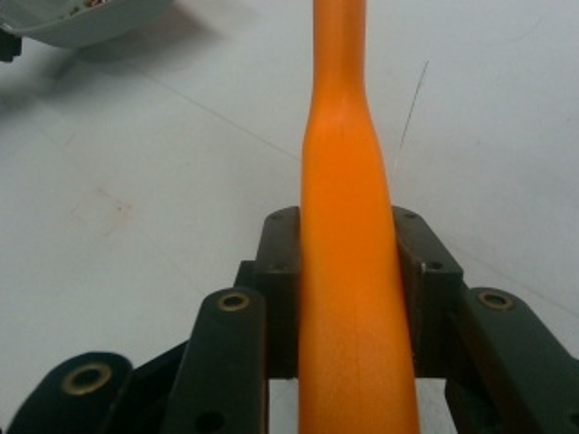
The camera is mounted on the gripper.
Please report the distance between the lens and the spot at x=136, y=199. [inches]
10 in
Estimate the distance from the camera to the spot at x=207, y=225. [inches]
9 in
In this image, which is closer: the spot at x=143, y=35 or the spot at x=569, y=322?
the spot at x=569, y=322
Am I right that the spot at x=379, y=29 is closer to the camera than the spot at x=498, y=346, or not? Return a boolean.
false
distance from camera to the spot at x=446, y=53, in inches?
10 in
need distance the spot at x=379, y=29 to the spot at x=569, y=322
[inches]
9 in
